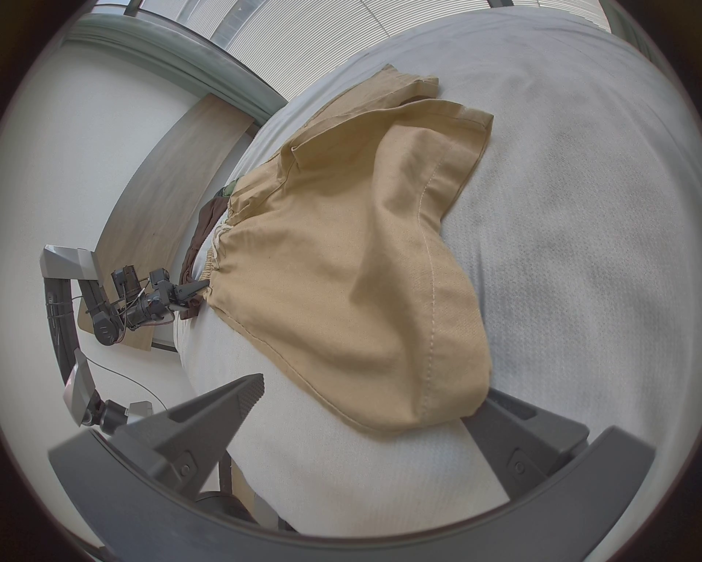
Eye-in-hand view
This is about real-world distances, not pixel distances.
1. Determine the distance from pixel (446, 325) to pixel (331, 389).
I get 3.3 in.
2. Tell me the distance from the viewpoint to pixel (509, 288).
It's about 2.9 in away.
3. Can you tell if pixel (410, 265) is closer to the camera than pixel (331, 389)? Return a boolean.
True
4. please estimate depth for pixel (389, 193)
Somewhere near 3.8 in.
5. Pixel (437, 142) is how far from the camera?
It's about 4.2 in away.
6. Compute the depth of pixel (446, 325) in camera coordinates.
Estimated at 2.8 in.
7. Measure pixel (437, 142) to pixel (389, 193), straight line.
Approximately 2.5 in.
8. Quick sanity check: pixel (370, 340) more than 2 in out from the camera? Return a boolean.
True
